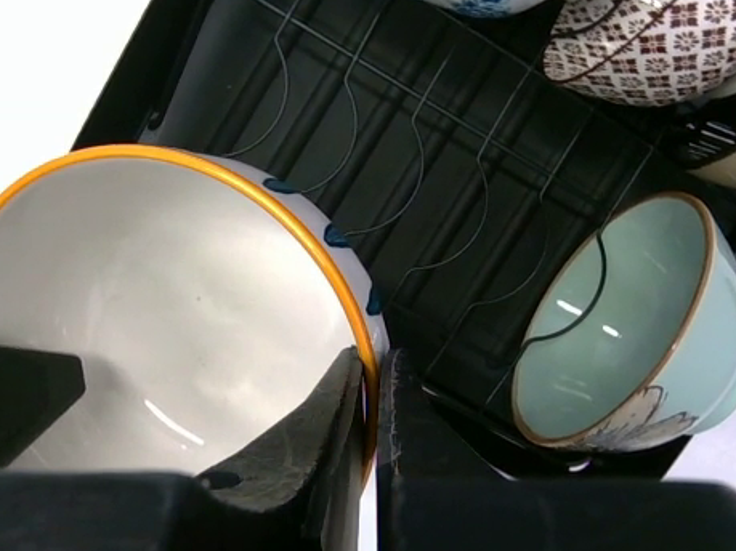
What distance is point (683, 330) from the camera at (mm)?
205 mm
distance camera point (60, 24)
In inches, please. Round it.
13 in
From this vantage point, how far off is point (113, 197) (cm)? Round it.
16 cm
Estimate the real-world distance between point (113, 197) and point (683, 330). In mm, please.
179 mm
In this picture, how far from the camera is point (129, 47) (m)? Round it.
0.25 m
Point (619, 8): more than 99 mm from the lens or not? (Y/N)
Y
